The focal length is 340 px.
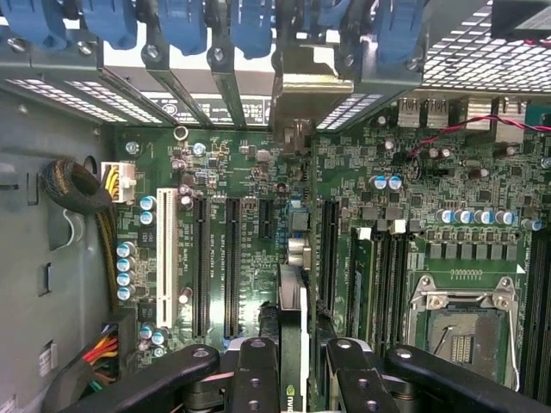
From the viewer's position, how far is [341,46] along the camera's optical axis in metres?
0.106

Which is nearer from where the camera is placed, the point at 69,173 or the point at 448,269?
the point at 69,173

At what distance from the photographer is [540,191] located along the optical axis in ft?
0.737

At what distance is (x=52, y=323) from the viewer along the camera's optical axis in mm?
164

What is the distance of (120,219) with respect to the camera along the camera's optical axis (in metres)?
0.214

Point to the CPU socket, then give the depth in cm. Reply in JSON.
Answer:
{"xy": [461, 323], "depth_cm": 22.7}

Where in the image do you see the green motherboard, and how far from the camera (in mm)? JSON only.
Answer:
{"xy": [241, 171], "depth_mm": 216}

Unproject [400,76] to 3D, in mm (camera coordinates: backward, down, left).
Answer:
(-108, -43, -40)

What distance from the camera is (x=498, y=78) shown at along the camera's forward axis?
164 millimetres

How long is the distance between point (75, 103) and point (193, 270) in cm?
11.5

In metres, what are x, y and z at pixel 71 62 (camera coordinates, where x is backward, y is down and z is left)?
(-0.103, -0.045, 0.062)

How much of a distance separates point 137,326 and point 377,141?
194 millimetres

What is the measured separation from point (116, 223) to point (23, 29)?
0.452ft

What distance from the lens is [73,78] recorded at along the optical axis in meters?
0.113

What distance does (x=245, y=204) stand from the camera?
218 millimetres

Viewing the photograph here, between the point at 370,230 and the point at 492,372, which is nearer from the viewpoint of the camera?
the point at 370,230

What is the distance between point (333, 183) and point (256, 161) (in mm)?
51

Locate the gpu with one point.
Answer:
(293, 296)

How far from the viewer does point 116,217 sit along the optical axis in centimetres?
21.3

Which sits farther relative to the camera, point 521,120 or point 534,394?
point 534,394
